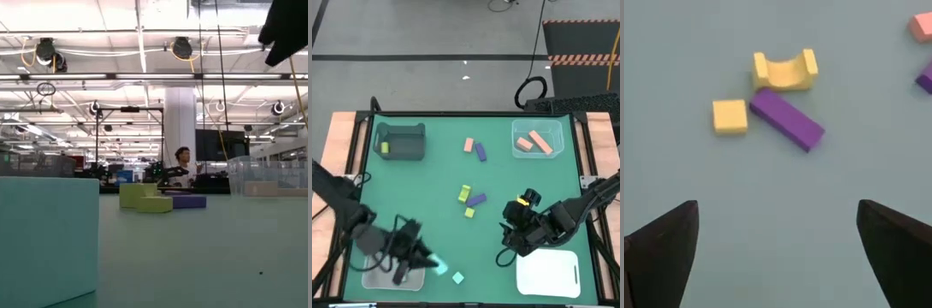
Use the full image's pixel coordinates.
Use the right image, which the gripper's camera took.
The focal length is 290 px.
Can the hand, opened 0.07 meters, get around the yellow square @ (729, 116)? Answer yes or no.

yes

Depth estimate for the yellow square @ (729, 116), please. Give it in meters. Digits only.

0.273

